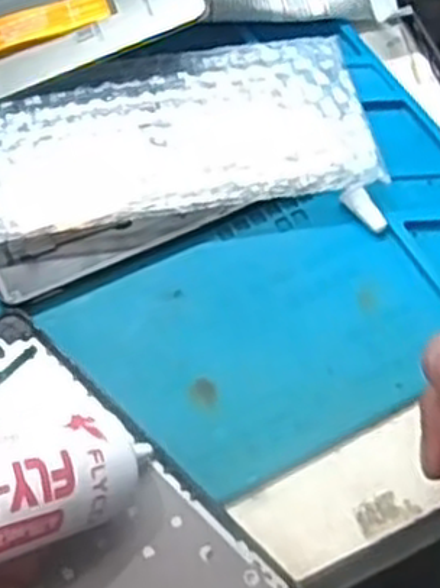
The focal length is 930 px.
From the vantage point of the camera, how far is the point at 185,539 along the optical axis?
0.347 m

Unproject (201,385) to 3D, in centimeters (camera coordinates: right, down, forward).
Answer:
(-0.8, 3.6, 37.8)

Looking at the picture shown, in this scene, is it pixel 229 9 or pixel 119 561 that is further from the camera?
pixel 229 9

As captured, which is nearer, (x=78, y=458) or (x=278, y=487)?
(x=78, y=458)

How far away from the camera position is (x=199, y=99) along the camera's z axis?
41.4 centimetres

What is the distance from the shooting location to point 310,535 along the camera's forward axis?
360mm

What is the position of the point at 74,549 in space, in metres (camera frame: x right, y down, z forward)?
(-0.052, 0.090, 0.341)

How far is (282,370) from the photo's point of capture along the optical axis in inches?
15.13

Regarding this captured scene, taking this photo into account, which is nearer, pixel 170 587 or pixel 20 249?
pixel 170 587

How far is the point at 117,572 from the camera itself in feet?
1.116

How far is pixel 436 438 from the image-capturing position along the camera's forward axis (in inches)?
12.74

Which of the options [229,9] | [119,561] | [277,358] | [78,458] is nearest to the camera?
[78,458]

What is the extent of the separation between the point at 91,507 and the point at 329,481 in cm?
9.9

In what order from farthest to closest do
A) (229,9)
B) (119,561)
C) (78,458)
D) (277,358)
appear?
(229,9) > (277,358) > (119,561) > (78,458)

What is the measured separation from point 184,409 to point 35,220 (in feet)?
0.335

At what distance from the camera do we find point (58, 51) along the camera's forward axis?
0.414m

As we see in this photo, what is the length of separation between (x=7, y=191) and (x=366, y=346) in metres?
0.163

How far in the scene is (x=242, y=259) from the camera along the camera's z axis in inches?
15.87

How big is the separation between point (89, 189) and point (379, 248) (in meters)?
0.127

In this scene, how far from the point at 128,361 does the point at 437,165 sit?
0.542 ft

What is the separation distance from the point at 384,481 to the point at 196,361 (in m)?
0.083

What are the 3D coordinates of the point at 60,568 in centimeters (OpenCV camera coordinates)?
(-5.7, 9.5, 33.9)

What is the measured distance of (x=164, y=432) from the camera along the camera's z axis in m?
0.365
